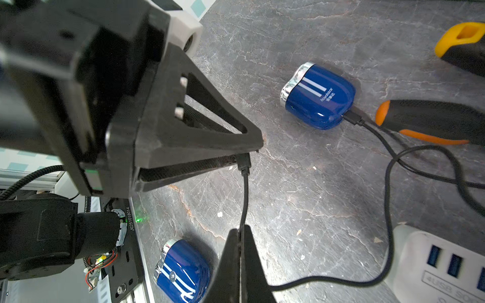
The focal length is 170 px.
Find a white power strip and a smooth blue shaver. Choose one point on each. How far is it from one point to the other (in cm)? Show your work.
White power strip: at (437, 273), depth ≈ 11.0 cm
Smooth blue shaver: at (317, 95), depth ≈ 17.4 cm
Gap across the image ≈ 13.5 cm
Depth gap = 17.4 − 11.0 = 6.4 cm
Distance = √(gap across the image² + depth gap²) = √(13.5² + 6.4²) = 14.9 cm
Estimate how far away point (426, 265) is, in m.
0.113
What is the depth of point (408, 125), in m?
0.139
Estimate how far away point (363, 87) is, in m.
0.186
